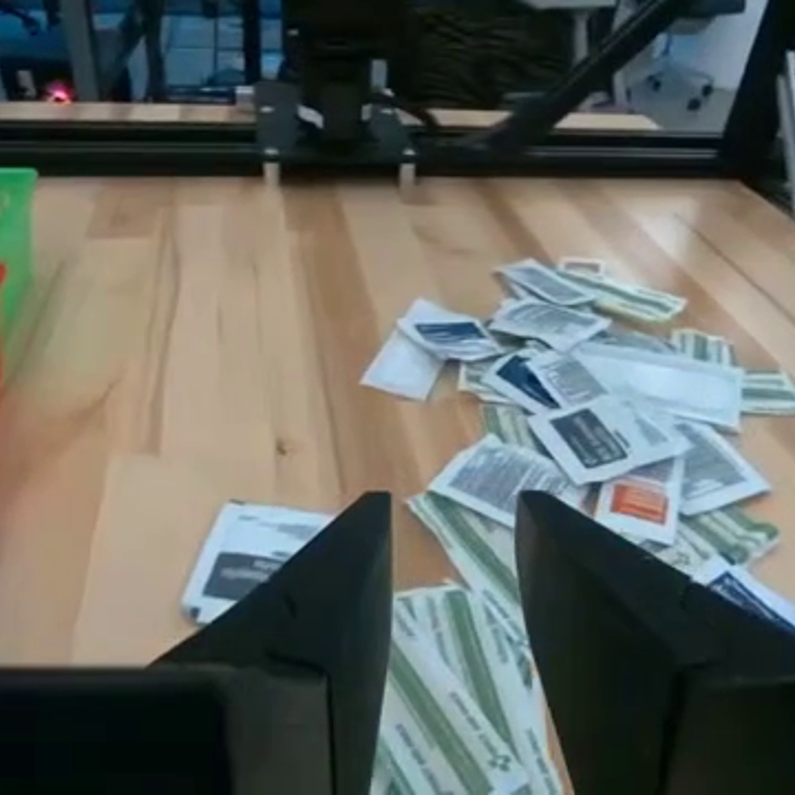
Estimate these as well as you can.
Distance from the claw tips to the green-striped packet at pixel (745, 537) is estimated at 0.227 m.
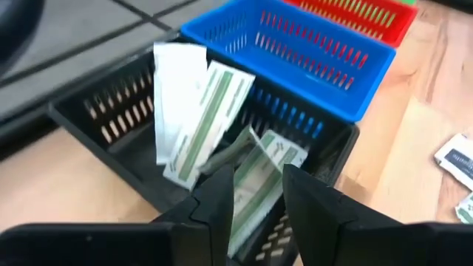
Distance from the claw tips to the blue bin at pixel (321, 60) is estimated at 0.183 m.
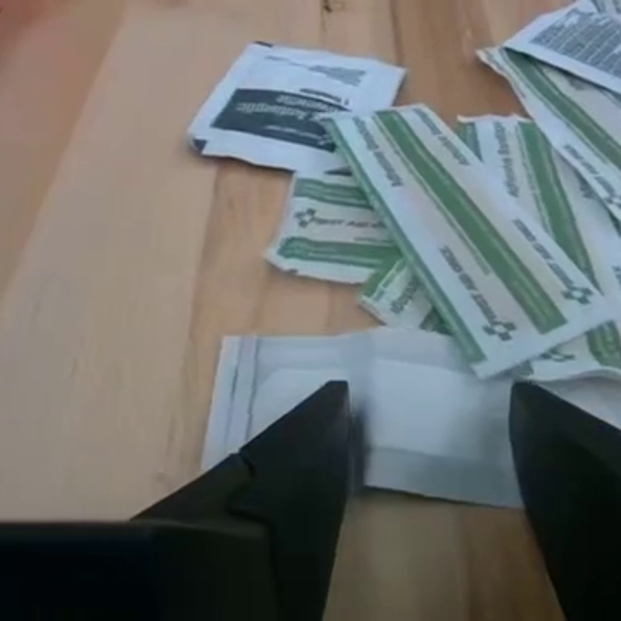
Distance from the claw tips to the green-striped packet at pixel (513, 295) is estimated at 0.027 m.
